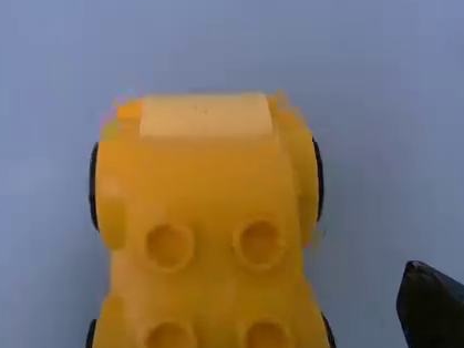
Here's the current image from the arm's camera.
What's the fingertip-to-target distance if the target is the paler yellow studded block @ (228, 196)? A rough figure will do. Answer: 3 centimetres.
